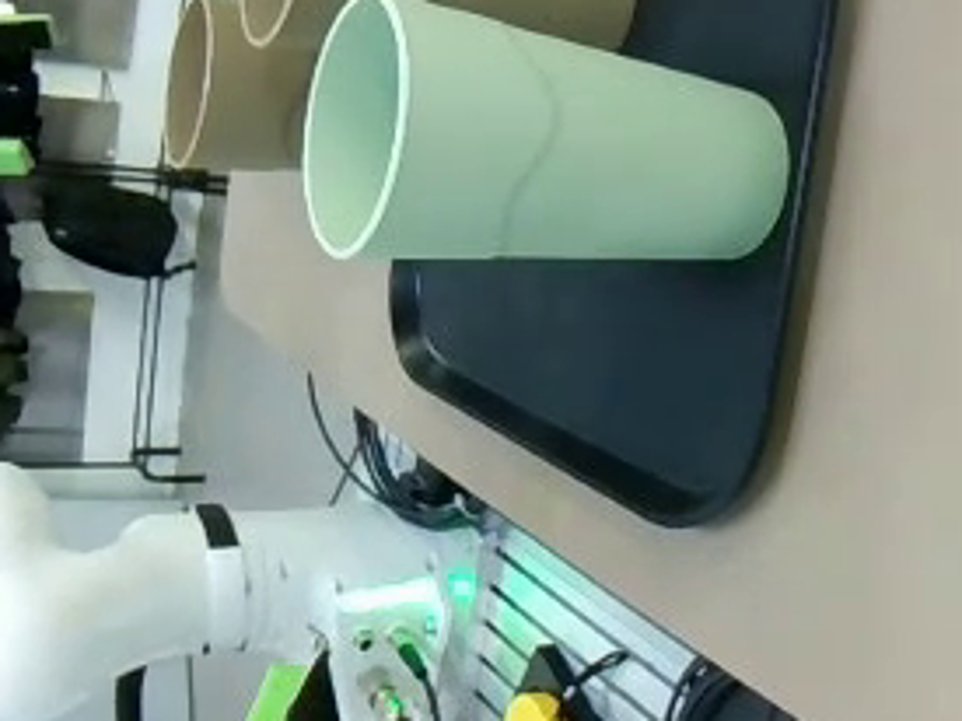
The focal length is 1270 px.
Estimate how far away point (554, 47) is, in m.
0.41
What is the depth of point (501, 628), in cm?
91.9
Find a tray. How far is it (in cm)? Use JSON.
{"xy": [631, 372], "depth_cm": 54.5}
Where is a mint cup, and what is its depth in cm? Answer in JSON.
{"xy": [467, 134], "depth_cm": 37.6}
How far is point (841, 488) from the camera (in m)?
0.44
